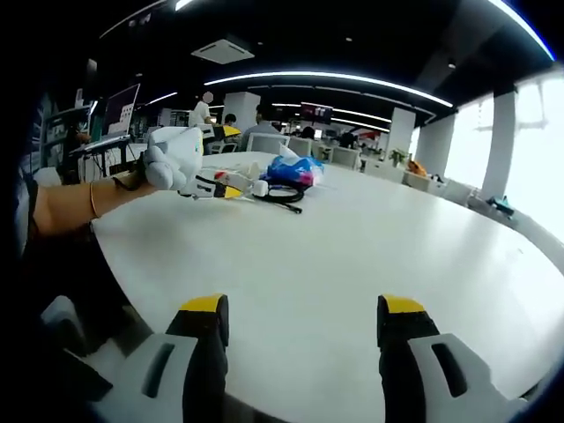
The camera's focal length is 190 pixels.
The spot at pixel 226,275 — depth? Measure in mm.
178 millimeters

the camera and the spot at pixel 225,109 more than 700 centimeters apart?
no

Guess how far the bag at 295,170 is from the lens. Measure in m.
0.465 meters

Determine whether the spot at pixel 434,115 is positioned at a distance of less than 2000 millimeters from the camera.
no

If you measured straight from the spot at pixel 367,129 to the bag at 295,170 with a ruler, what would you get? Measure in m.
5.812 meters

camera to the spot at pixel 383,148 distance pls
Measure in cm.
521.6 centimeters

